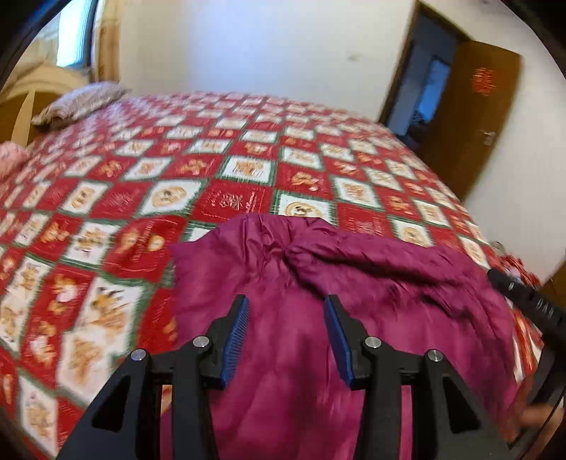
Give me the range from the camera to the spot at pixel (146, 268). Give it in meters. Digits only.
0.195
Tell me the distance from the viewpoint to the spot at pixel (249, 397). Give it in meters. Digits only.
0.122
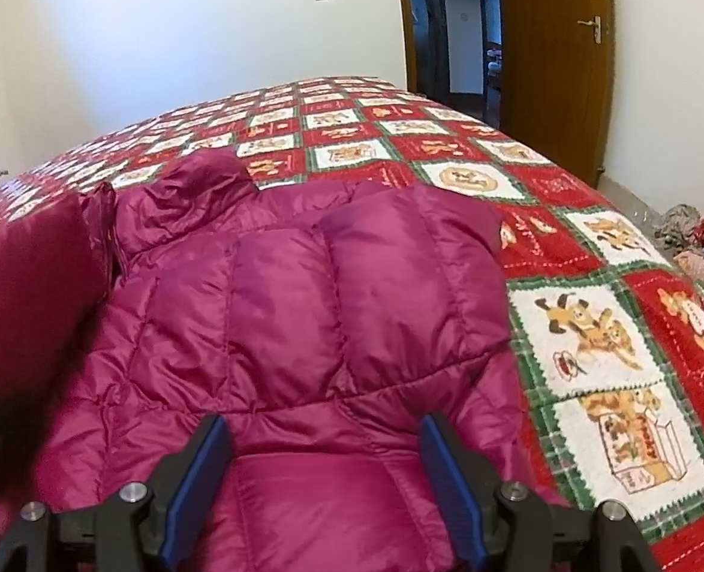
Give me the range from the camera to the spot at pixel (541, 225). Give it in meters. Digits only.
0.233
Tell me the distance from the viewpoint to the spot at pixel (77, 88). Give it in meters. Digits only.
1.432
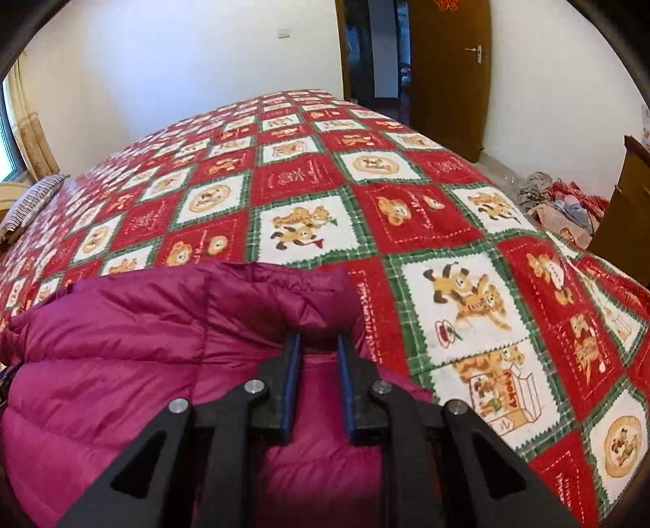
Give me the range from the camera to the spot at pixel (386, 107). Give it in meters. Digits only.
2.863
Tell me the distance from the viewpoint to the spot at pixel (151, 145). Give it in meters. Digits only.
0.614
